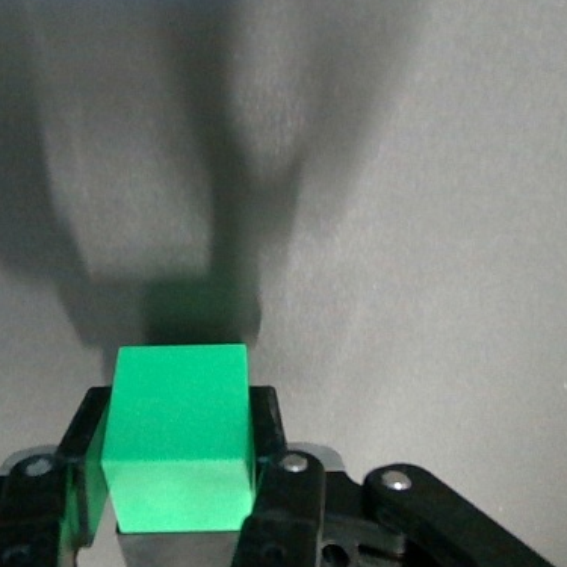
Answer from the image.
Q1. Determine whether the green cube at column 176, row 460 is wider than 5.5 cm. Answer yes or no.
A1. no

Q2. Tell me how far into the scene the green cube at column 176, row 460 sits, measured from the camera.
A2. 0.128 m

